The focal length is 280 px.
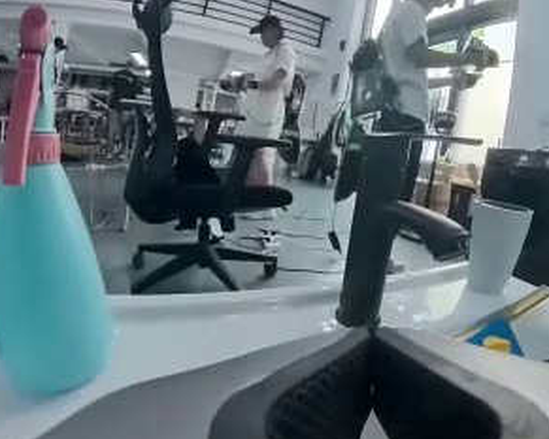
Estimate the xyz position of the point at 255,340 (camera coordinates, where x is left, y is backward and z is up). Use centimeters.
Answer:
(1.8, -23.4, -9.8)

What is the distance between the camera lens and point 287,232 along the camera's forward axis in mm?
2086

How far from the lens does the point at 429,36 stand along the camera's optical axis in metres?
3.189

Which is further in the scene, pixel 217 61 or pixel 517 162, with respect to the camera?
pixel 217 61

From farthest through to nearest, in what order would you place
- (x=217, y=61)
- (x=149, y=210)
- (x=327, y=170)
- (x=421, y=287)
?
1. (x=217, y=61)
2. (x=327, y=170)
3. (x=149, y=210)
4. (x=421, y=287)

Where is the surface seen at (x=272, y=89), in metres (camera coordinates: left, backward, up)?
(0.051, -2.082, 0.979)

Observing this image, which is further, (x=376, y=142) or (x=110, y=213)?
(x=110, y=213)

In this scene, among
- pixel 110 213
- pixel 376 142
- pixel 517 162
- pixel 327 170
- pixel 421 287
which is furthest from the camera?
pixel 327 170

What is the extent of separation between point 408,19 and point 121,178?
3294 mm

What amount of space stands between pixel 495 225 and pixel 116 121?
5134 millimetres

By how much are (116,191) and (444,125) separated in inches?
119.62

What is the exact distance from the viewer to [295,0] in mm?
5272

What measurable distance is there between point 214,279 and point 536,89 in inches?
112.52

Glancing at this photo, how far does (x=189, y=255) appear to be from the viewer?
46.58 inches

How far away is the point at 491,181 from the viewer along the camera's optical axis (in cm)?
152.4

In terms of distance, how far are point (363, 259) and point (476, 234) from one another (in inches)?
7.59

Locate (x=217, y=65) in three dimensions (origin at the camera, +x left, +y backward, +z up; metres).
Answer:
(1.501, -6.449, 3.590)

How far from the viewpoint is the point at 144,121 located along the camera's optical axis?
3.373ft

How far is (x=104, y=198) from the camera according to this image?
2.411 m

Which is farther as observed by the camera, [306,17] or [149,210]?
[306,17]

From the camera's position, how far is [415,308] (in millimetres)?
289

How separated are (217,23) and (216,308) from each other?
624.4 centimetres

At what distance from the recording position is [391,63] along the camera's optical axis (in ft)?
3.695
